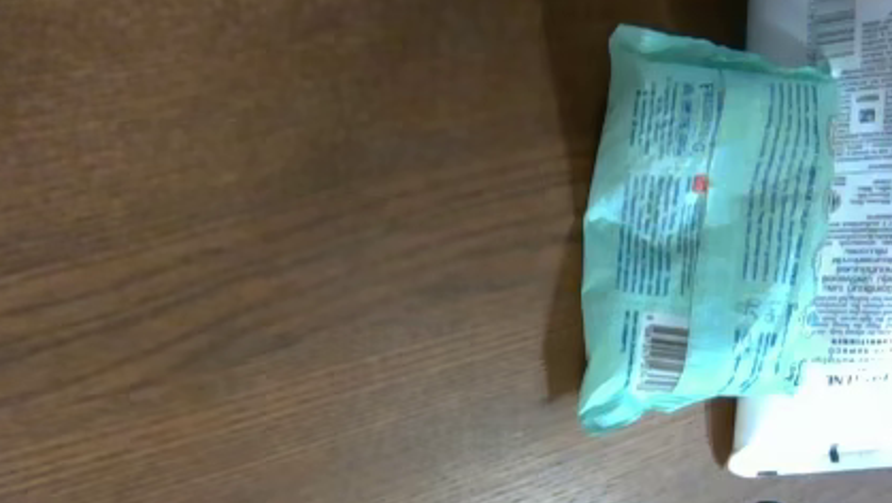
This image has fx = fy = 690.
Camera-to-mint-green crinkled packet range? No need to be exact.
roughly 21 cm
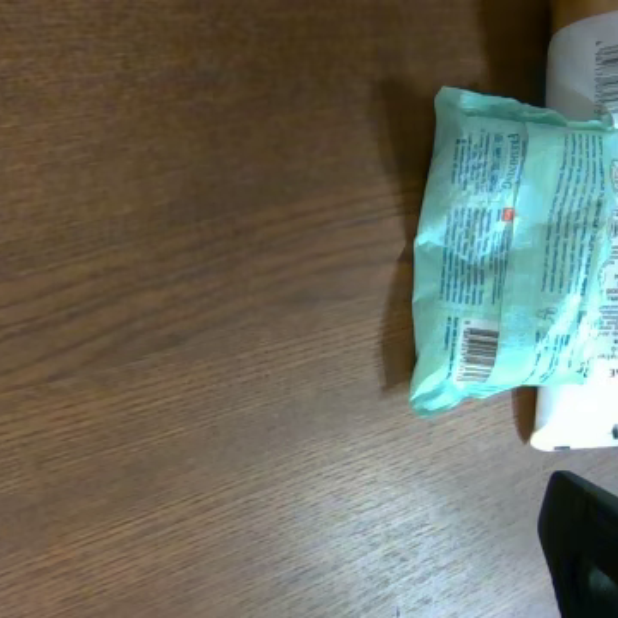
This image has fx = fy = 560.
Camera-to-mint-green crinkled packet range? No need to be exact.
roughly 21 cm
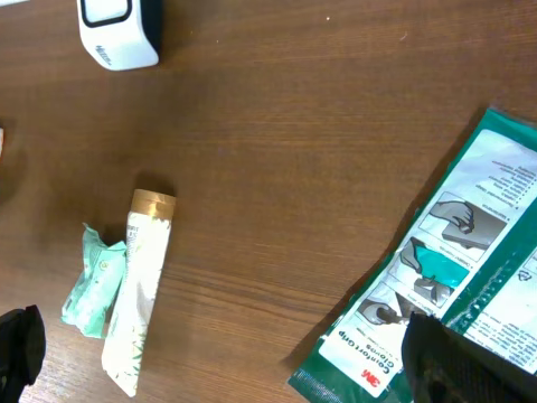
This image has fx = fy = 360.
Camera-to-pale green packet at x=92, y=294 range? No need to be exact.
roughly 40 cm
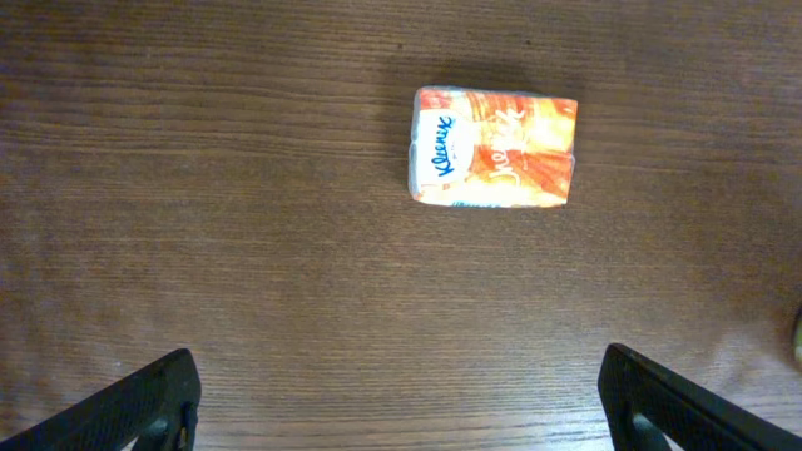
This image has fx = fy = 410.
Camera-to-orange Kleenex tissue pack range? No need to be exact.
roughly 19 cm
